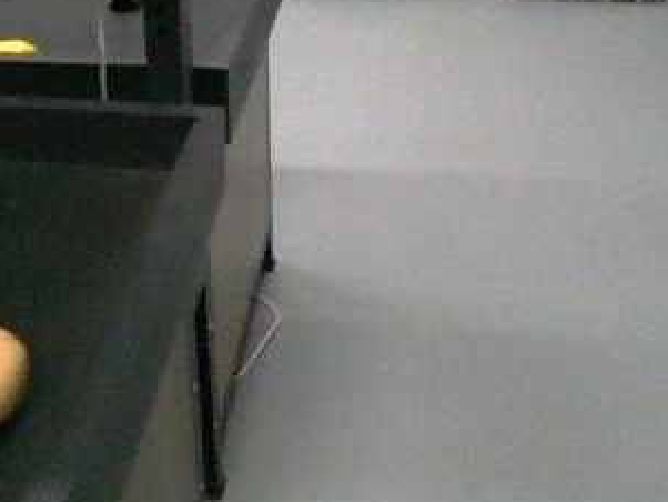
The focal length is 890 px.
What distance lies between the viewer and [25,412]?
66.9 cm

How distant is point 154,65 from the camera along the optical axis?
3.092 ft

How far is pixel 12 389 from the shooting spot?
0.653 meters

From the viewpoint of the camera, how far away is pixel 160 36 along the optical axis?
0.931 meters
